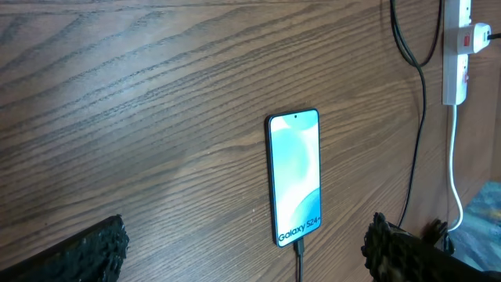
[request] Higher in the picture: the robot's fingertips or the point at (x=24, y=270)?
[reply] The robot's fingertips.
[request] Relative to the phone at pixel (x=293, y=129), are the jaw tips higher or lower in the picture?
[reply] Lower.
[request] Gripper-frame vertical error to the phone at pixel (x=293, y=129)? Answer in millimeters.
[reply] Down 41 millimetres.
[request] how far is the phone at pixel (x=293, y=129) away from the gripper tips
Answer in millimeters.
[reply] Approximately 200 millimetres.
